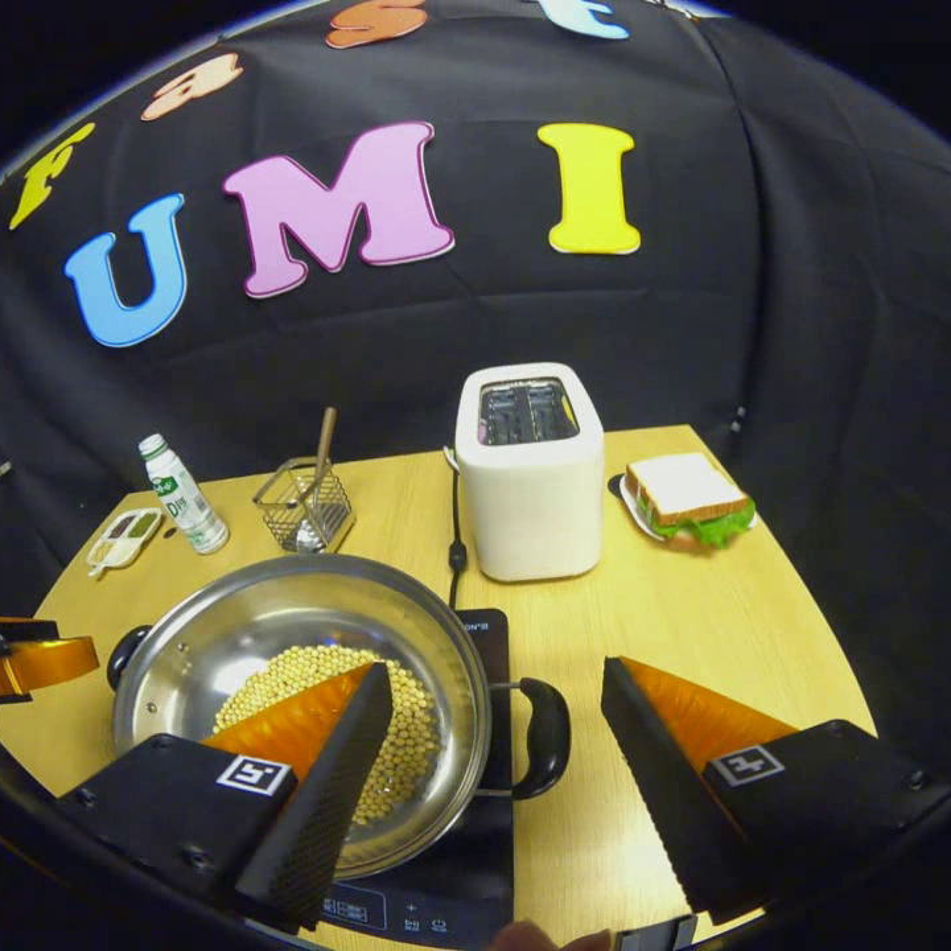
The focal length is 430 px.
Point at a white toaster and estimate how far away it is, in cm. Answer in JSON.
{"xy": [526, 431], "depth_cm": 35.8}
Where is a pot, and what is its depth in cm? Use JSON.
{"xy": [304, 598], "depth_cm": 29.2}
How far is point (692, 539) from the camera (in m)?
0.39
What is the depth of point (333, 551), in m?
0.49
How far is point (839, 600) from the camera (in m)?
0.61
